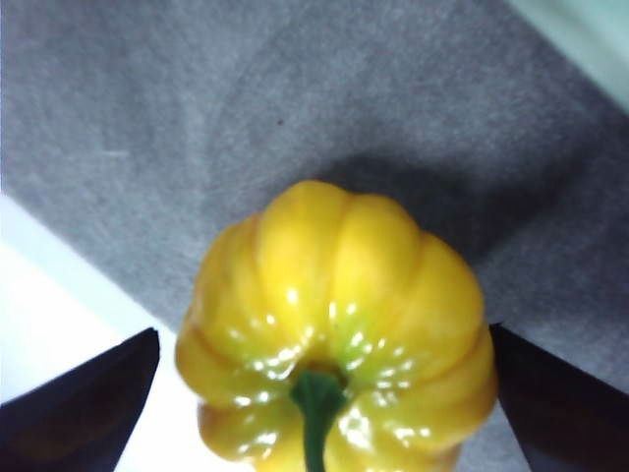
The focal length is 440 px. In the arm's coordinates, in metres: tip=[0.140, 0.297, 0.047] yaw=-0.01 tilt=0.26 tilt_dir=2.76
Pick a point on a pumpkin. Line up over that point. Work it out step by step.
Pumpkin: pixel (339, 325)
Where the gripper would land: (325, 341)
Offset right in the picture ≈ 0.010 m
Offset up in the picture ≈ 0.019 m
Picture right, in the arm's axes = (cos(yaw), sin(yaw)) = (cos(-0.01), sin(-0.01)) = (1.000, -0.010)
Picture up, in the arm's axes = (-sin(yaw), cos(yaw)) = (0.010, 1.000)
Move = offset right × picture right + offset up × picture up = 0.010 × (1.000, -0.010) + 0.019 × (0.010, 1.000) = (0.010, 0.019) m
Goal = tip + move = (0.140, 0.297) + (0.010, 0.019) = (0.150, 0.316) m
Length of the move = √(0.010² + 0.019²) = 0.021 m
Lined up before the move (within 0.02 m)? 0.021 ≥ 0.02, so no
